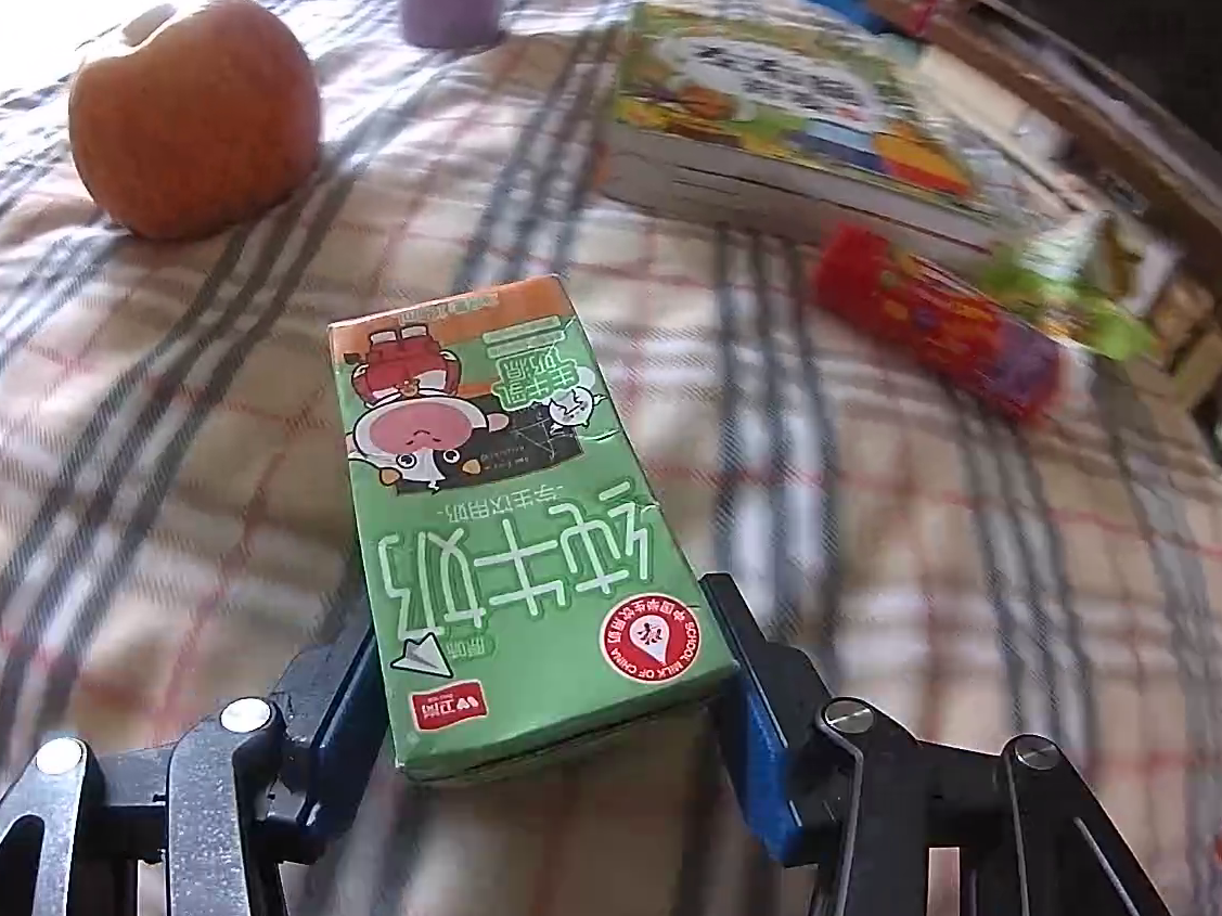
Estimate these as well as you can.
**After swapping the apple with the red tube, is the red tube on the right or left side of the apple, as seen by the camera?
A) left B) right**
A) left

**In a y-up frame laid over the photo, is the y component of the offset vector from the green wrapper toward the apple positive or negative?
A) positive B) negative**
A) positive

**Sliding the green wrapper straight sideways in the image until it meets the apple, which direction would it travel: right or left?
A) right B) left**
B) left

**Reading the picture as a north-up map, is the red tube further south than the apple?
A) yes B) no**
A) yes

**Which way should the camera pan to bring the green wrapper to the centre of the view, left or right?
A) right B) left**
A) right

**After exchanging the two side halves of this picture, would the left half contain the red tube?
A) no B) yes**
B) yes

